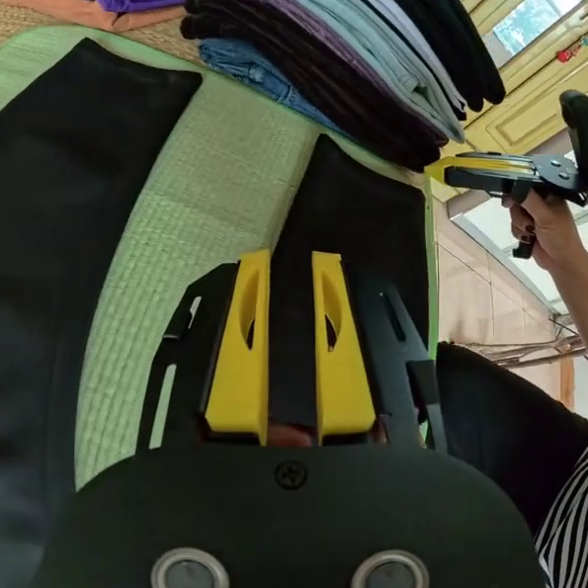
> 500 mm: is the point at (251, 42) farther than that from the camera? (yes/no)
no
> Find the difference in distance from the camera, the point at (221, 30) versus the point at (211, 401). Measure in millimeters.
166
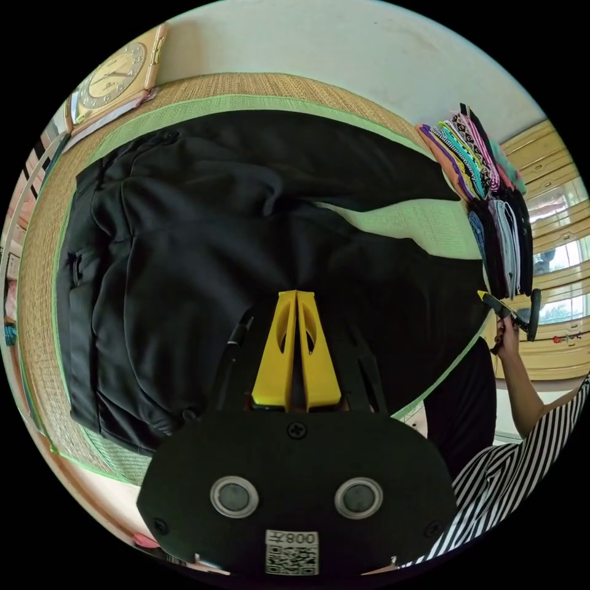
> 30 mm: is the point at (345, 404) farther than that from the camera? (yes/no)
yes
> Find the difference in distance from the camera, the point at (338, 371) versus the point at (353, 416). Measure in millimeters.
22
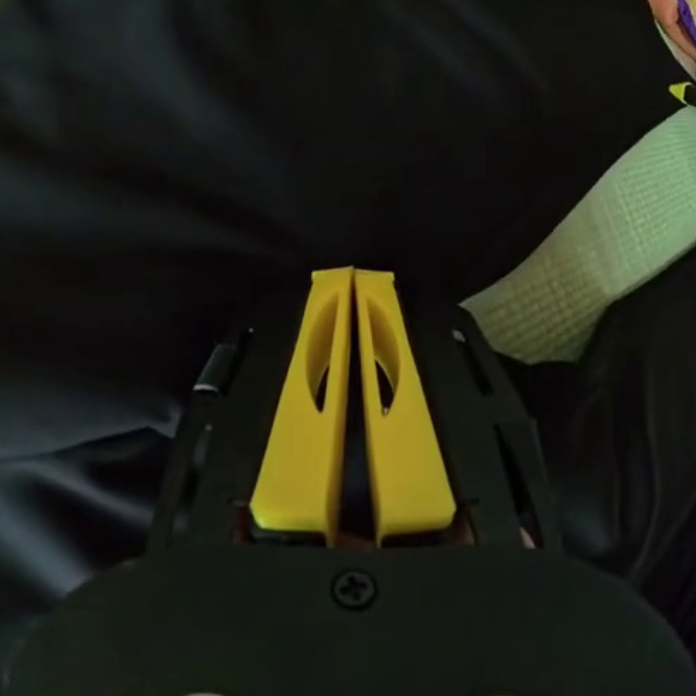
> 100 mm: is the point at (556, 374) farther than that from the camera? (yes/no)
yes
